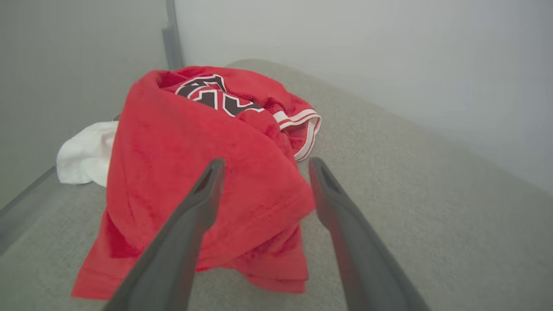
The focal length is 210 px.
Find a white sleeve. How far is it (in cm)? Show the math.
Pixel: (84, 156)
Edge pixels: (79, 183), (90, 125)
Span in the image = √((90 - 79)² + (183 - 125)²) = 59 px
Actual span ≈ 5.8 cm
Depth = focal length · actual span / span in the image = 210 · 5.8 / 59 = 20.6 cm
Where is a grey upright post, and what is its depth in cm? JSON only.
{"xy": [170, 38], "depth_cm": 61.8}
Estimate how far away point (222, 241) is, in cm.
14.9
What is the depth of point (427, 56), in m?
0.396
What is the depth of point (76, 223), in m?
0.175
